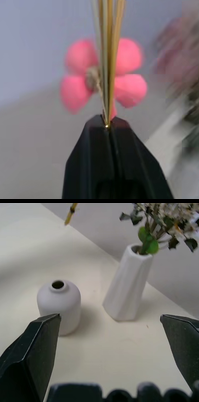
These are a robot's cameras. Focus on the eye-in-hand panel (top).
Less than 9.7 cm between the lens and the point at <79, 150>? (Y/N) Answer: Y
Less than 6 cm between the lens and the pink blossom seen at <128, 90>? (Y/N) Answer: N
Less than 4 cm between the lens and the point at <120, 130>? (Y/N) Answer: N
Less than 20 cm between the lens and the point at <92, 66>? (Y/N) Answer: Y
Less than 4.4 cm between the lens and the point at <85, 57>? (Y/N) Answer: N
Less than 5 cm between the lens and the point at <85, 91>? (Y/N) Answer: N
